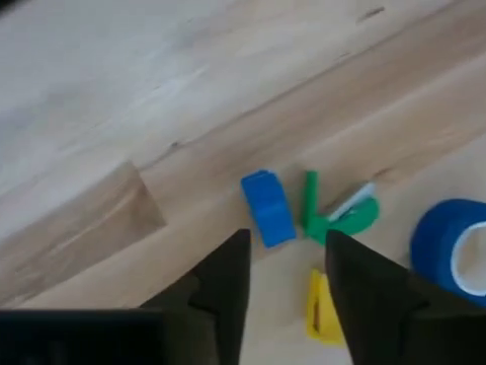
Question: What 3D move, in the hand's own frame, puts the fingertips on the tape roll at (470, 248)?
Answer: right by 12.5 centimetres; down by 5.4 centimetres; forward by 8.7 centimetres

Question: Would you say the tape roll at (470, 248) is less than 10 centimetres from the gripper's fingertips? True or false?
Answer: false

